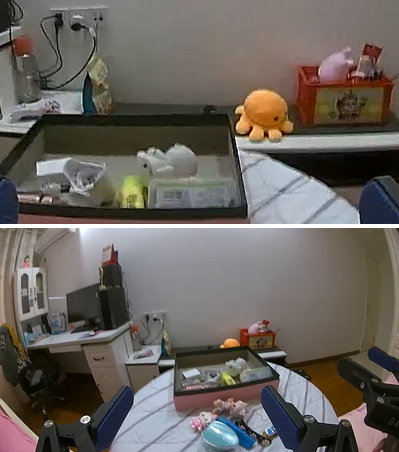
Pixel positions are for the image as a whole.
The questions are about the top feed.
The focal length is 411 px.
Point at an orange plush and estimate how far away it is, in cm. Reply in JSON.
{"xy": [264, 114], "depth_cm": 129.1}
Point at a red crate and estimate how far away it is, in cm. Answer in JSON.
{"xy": [344, 97], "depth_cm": 133.4}
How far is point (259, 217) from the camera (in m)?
0.424
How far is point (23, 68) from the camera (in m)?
1.513
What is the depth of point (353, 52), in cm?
145.9
